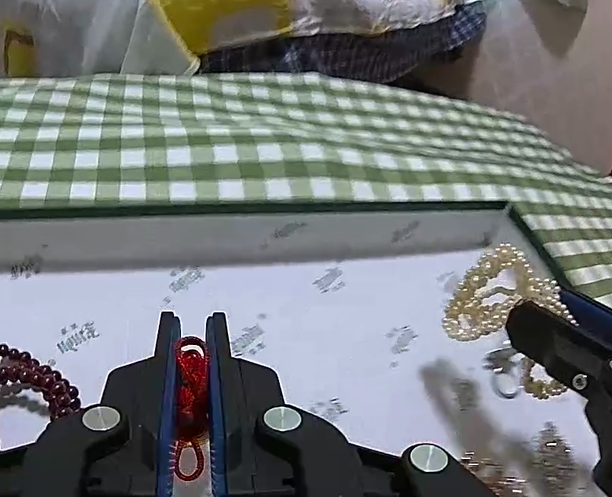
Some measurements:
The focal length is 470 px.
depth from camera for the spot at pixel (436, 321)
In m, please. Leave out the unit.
0.241
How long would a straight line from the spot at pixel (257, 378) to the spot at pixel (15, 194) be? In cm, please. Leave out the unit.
20.8
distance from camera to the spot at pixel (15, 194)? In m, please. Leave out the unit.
0.225
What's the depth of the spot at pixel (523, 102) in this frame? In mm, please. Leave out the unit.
1535
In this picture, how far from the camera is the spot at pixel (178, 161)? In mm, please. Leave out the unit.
276
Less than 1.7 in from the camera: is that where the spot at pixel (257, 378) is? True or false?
false
